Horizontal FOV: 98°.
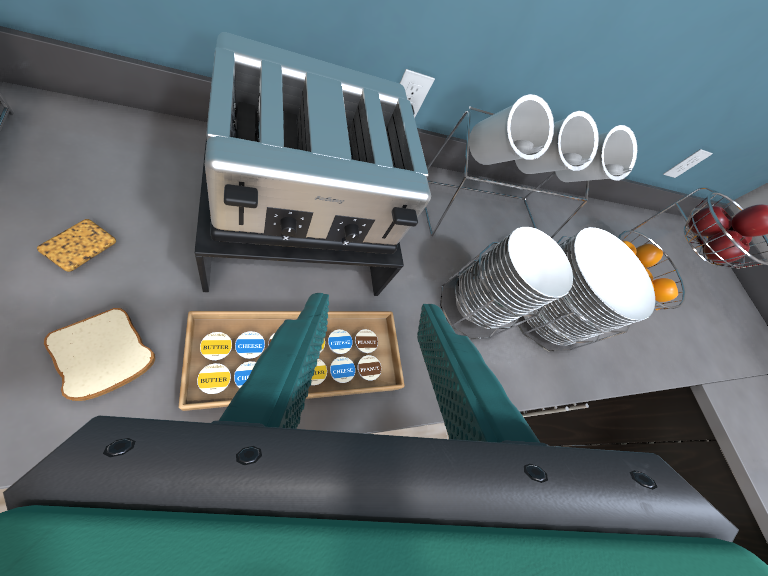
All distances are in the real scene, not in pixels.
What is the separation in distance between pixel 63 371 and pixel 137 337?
91mm

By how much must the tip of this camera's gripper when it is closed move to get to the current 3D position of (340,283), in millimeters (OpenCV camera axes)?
(-84, -27, 483)

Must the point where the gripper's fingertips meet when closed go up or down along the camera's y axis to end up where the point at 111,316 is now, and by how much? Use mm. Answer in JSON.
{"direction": "down", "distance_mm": 25}

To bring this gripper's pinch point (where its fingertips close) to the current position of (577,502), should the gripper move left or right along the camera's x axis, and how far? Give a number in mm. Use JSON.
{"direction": "right", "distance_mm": 43}

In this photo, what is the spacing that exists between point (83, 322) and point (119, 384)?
0.359 ft

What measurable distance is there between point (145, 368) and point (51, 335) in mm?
129

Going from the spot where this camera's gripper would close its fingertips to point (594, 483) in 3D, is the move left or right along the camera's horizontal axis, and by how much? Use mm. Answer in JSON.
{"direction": "right", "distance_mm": 50}

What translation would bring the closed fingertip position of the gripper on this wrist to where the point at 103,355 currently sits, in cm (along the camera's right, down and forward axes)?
(-39.9, 8.0, 27.5)

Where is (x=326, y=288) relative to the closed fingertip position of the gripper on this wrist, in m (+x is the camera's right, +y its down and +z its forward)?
(-0.110, -0.017, 0.466)

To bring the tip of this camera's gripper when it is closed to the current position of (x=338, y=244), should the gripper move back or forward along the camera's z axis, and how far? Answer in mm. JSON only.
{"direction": "forward", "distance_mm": 325}

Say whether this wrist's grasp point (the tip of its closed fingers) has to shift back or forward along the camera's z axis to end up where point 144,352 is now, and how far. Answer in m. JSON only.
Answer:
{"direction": "forward", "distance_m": 0.295}

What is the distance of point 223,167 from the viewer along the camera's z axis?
364mm

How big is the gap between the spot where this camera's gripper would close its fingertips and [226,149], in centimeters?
29.1

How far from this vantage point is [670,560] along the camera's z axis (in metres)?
0.05

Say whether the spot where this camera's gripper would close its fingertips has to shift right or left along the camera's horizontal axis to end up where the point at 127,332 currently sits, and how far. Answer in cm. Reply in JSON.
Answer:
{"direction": "left", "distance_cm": 38.2}

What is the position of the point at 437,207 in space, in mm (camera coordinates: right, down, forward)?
(144, -217, 899)

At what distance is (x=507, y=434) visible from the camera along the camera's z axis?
96 millimetres

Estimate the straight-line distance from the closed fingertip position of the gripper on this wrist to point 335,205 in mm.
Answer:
276

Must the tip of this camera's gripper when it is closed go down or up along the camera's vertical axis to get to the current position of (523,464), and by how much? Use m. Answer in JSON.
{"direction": "down", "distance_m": 0.020}

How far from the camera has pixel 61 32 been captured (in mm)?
569
